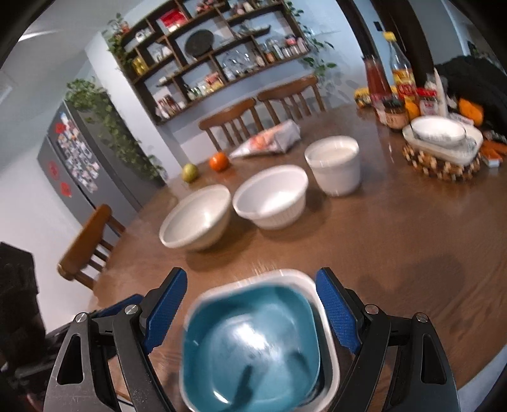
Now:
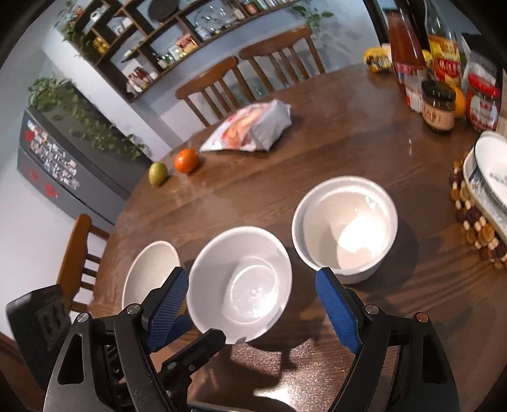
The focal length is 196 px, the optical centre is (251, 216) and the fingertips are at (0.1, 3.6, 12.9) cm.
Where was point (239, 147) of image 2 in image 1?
[264, 148]
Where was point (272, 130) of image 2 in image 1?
[288, 138]
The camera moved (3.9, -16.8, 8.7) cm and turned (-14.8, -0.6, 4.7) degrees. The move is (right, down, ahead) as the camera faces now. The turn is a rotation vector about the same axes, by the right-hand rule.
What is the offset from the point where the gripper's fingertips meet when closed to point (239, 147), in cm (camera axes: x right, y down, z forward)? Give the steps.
In image 1: (264, 148)
Lens distortion: small
Without the rotation = (264, 148) rotated by (14.8, 0.6, -4.7) degrees = (259, 83)
Shift in y = 83 - 147 = -64 px
Pixels from centre = 83 - 216 = -133 px
Depth = (focal length * move down - pixels from centre * move ahead) / shift = (196 * (-16.8) - (-133) * 8.7) / (-64) = (-3292.8 - (-1157.1)) / (-64) = -2135.7 / (-64) = 33.4 cm
Right of the camera ~ -2.2 cm
Down from the camera ~ -12.3 cm
Offset = (right, down, depth) - fingertips = (-2.2, -12.3, 33.4) - (0.1, 3.6, 12.9) = (-2.3, -15.9, 20.5) cm
Between the fingers? no
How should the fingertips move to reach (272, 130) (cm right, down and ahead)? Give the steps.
In image 1: (288, 138)
Lens distortion: small
Without the rotation = (288, 138) rotated by (14.8, 0.6, -4.7) degrees = (286, 67)
Shift in y = 67 - 130 = -63 px
Pixels from centre = 67 - 216 = -149 px
Depth = (focal length * move down - pixels from centre * move ahead) / shift = (196 * (-16.8) - (-149) * 8.7) / (-63) = (-3292.8 - (-1296.3)) / (-63) = -1996.5 / (-63) = 31.7 cm
Right of the camera ~ 3.6 cm
Down from the camera ~ -15.1 cm
Offset = (right, down, depth) - fingertips = (3.6, -15.1, 31.7) - (0.1, 3.6, 12.9) = (3.5, -18.7, 18.8) cm
Between the fingers? no
